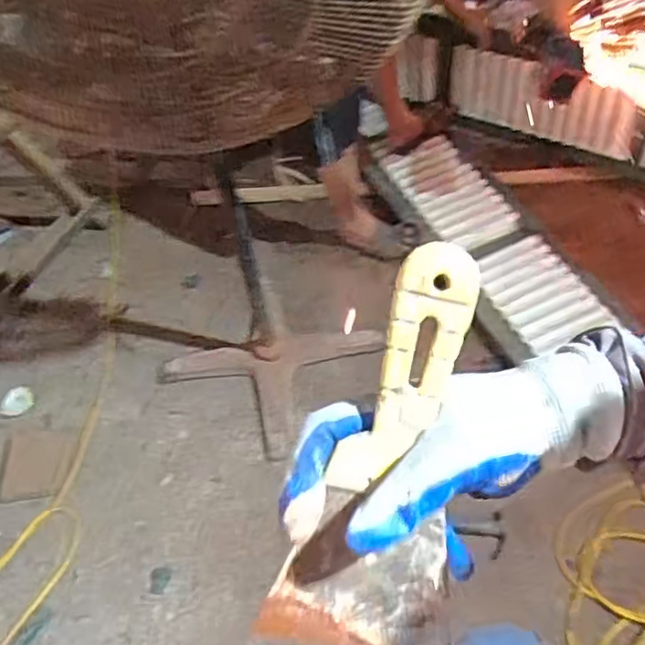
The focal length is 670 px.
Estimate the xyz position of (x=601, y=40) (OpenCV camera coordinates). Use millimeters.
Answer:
(721, -729, 1674)

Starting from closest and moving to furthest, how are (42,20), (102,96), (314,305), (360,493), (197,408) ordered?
(360,493) < (42,20) < (102,96) < (197,408) < (314,305)

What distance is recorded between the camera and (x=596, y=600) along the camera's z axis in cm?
127.5

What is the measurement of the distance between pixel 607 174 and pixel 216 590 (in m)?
1.55

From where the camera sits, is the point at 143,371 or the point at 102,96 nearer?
the point at 102,96

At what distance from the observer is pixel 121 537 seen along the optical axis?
1465 mm

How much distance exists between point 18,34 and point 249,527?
1.02m

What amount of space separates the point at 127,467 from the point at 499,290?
39.19 inches

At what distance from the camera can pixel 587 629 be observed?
1.25 meters

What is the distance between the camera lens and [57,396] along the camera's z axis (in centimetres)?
165.4

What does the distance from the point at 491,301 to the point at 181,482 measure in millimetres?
855

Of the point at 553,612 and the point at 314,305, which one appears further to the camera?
the point at 314,305

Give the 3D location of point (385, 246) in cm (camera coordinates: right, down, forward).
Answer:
(17.2, -21.0, 182.5)

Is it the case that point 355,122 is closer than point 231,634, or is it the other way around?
point 231,634

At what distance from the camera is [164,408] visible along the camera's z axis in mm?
1616

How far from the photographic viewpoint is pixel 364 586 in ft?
1.09

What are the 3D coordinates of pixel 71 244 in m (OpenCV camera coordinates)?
(-0.758, -0.238, 2.037)

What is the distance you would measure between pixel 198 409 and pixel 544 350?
82.8 centimetres

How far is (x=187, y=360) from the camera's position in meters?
1.68

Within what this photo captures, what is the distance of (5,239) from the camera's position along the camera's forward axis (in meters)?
1.96

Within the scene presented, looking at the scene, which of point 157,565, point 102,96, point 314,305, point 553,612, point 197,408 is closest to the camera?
point 102,96

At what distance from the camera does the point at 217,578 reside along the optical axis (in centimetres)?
138.2

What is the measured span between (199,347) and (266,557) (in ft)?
1.81
